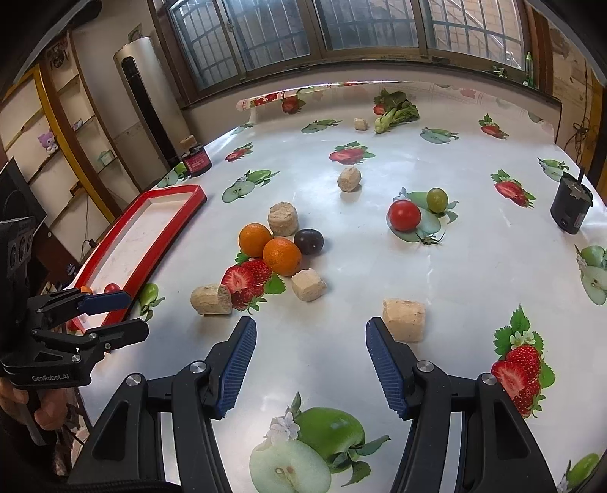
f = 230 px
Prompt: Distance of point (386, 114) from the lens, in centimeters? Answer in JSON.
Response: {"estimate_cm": 39.0}

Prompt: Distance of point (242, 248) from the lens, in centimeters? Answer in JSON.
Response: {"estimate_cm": 23.4}

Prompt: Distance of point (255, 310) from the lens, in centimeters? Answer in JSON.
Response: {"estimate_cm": 20.4}

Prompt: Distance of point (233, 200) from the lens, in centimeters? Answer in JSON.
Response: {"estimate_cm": 33.6}

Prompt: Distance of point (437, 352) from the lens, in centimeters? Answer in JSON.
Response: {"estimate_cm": 14.4}

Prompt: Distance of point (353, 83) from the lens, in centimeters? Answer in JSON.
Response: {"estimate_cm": 41.4}

